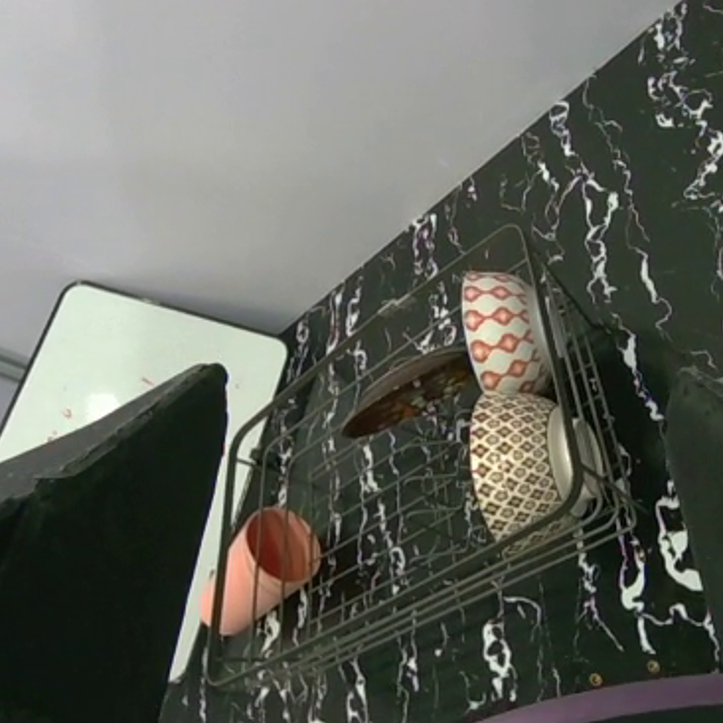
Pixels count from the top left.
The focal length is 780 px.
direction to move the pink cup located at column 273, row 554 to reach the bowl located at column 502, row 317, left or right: right
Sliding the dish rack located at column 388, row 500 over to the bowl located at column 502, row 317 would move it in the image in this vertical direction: up.
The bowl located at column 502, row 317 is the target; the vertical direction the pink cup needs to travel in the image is up.
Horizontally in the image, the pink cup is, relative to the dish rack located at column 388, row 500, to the left.
